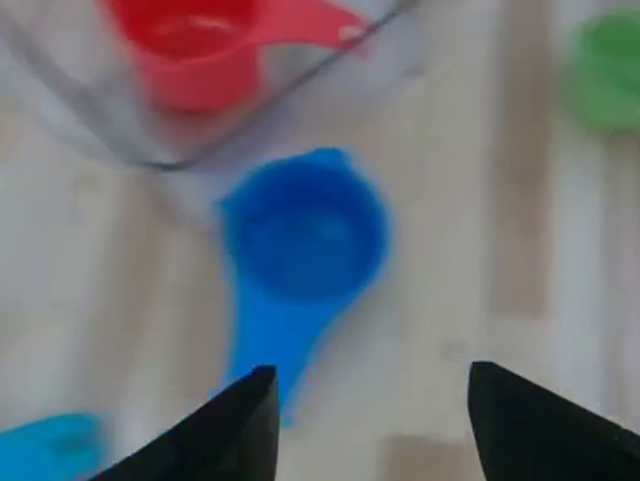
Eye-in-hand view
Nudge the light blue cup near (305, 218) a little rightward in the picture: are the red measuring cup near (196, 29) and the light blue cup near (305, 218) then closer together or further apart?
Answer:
Further apart
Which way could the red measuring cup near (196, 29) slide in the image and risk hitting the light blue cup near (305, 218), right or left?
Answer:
Right
